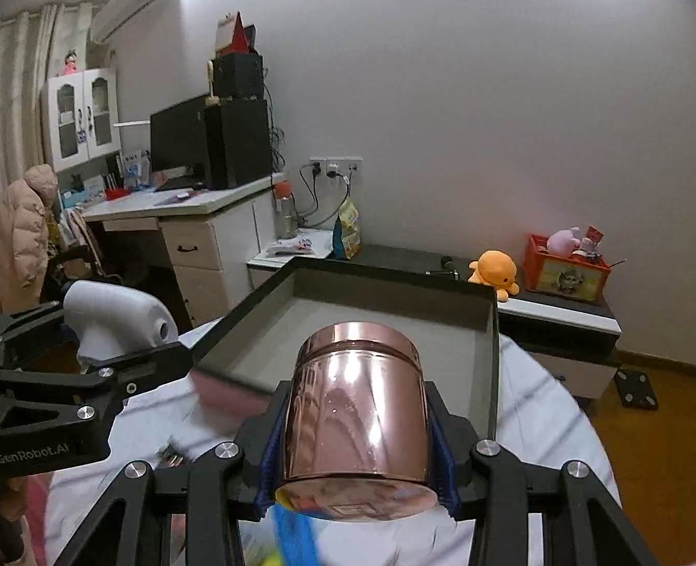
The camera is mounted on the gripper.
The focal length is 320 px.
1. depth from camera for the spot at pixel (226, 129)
105.9cm
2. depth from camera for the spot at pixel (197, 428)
25.6cm
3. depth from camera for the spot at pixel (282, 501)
7.6cm
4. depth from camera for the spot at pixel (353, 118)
120.2cm
